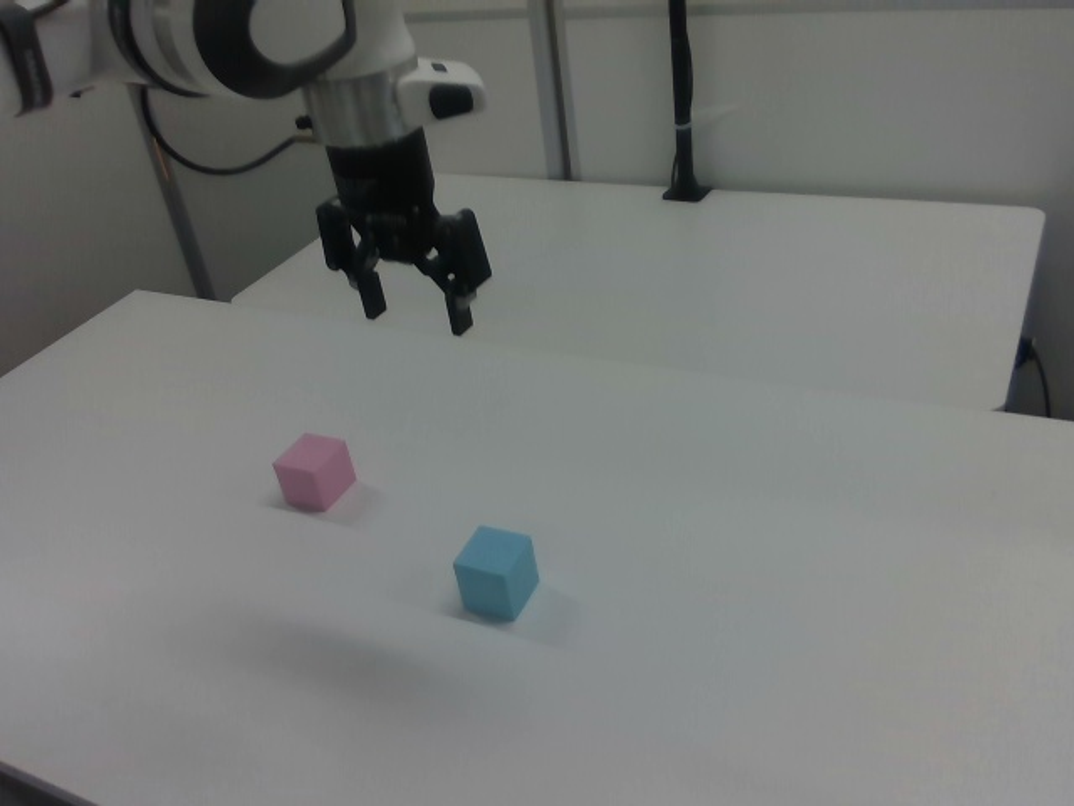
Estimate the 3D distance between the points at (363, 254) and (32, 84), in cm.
26.7
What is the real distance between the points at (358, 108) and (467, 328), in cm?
19.6
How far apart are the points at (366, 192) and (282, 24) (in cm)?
15.4
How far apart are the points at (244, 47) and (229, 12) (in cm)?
2.1
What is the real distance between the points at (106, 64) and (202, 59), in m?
0.104
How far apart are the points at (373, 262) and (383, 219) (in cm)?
6.9
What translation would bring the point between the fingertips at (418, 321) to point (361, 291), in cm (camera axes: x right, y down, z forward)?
-4.8, -2.5, -0.1
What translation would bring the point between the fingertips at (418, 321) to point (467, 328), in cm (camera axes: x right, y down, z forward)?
4.3, 0.8, -3.4
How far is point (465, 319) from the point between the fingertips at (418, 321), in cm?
5.8
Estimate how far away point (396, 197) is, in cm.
76.1
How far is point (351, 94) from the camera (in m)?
0.710
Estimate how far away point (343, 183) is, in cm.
76.4
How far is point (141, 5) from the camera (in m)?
0.642
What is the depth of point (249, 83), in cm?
63.6
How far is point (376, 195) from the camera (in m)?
0.757
